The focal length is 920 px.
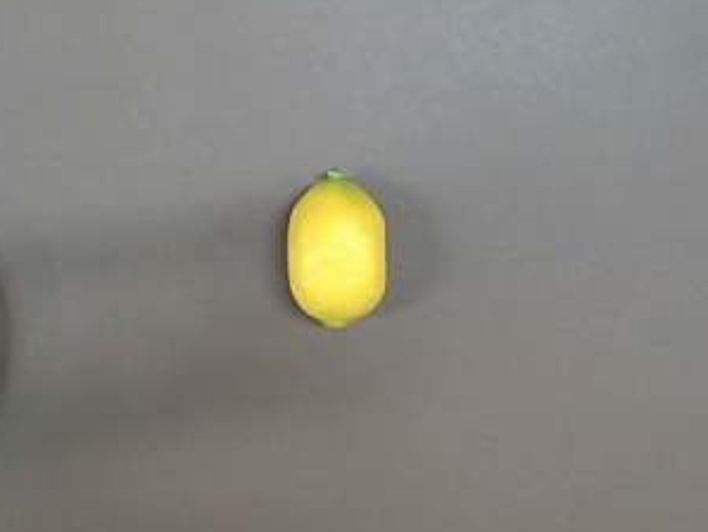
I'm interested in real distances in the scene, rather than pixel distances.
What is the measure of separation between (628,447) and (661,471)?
0.028 metres

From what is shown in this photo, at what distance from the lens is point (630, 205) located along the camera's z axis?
0.577 meters

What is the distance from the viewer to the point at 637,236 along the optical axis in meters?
0.580

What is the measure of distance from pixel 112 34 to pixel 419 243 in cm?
23.0

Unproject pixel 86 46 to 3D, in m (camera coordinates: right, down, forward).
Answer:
(-0.165, -0.136, 0.559)

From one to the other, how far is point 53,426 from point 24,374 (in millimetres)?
39

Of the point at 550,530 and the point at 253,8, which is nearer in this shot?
the point at 253,8

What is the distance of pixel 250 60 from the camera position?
56.1 centimetres

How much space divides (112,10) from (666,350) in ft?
1.338

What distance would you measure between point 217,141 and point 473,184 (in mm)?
162

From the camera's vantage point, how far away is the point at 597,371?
59.6 cm

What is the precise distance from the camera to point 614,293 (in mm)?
587

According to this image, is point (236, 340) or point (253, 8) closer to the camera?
point (253, 8)

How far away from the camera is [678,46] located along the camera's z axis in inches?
22.04

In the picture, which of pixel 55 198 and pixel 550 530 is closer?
pixel 55 198

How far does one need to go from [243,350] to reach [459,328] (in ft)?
0.457

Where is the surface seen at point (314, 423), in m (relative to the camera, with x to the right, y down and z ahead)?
(-0.026, 0.103, 0.602)

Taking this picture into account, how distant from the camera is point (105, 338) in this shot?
59.2 centimetres

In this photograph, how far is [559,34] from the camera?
1.833 feet

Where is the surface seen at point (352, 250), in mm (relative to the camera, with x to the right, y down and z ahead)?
(-1, -9, 523)

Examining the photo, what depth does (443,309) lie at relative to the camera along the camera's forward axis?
58.9cm
